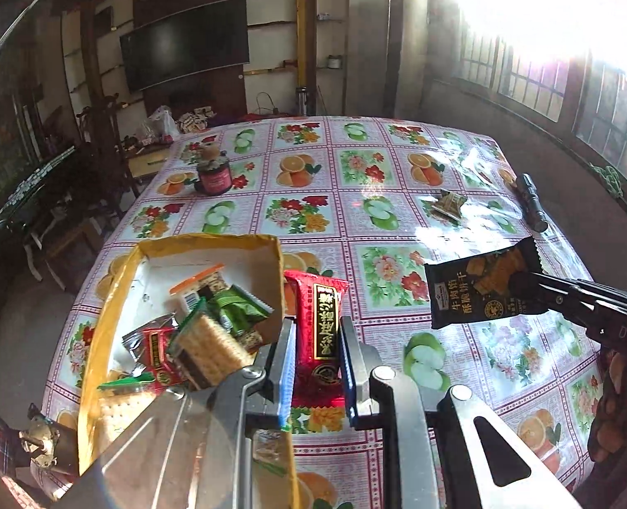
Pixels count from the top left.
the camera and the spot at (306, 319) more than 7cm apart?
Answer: yep
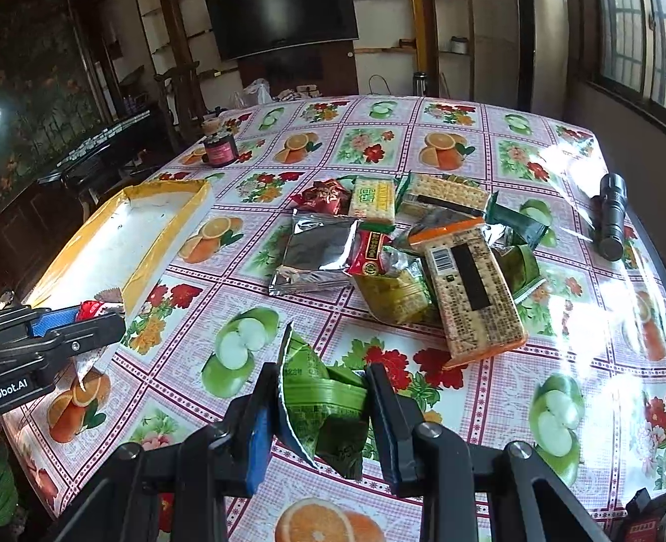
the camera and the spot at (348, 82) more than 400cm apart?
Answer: nope
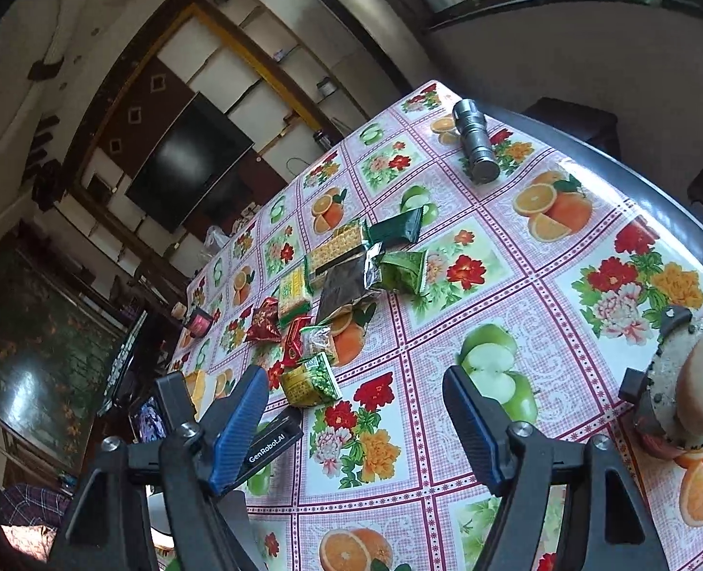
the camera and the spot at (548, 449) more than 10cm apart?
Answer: nope
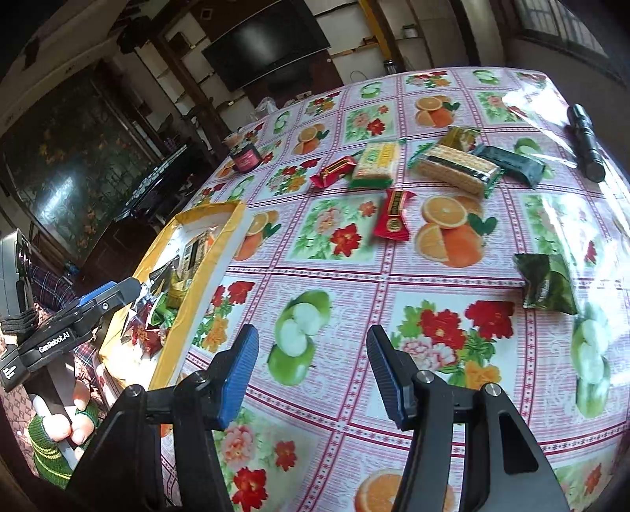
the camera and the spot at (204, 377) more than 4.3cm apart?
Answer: yep
